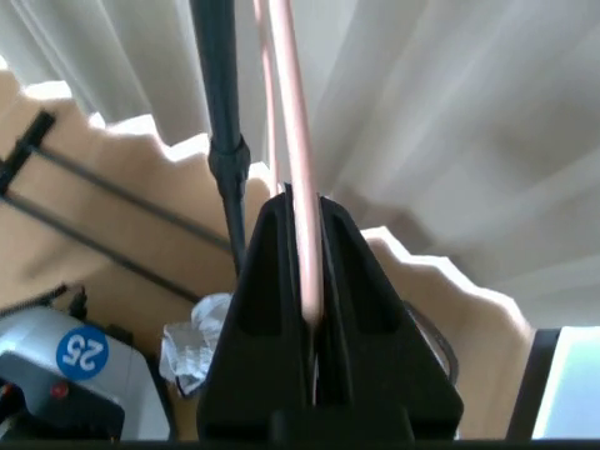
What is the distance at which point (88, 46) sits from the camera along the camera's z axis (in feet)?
2.583

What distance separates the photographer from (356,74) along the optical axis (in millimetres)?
603

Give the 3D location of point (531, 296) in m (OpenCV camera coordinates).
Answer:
(0.563, 0.175, 1.026)

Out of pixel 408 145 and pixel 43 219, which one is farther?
pixel 43 219

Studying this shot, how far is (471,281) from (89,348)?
94.6 centimetres

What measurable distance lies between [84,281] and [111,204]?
0.683 ft

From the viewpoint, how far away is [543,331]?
1.058m

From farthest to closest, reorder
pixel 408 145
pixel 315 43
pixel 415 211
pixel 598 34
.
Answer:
pixel 415 211
pixel 408 145
pixel 315 43
pixel 598 34

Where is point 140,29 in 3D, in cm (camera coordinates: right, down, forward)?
(-27.2, -33.4, 67.4)

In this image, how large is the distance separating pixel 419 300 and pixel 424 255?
12.1cm

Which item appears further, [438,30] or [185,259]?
[185,259]

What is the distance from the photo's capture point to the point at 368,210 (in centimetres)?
101.6

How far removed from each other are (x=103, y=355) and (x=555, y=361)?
100.4 cm

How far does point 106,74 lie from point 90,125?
0.249 meters

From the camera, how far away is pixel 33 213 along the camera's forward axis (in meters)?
1.005

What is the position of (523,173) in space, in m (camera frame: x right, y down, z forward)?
(0.378, -0.088, 0.716)

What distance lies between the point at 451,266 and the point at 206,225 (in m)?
0.657

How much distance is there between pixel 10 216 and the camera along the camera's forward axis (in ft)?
3.269

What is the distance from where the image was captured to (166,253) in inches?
40.03

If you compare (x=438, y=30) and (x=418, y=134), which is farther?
(x=418, y=134)

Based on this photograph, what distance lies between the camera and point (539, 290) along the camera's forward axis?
0.983 m

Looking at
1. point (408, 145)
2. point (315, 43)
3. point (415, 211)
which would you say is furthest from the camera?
point (415, 211)

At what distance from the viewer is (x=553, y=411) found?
95.7 centimetres
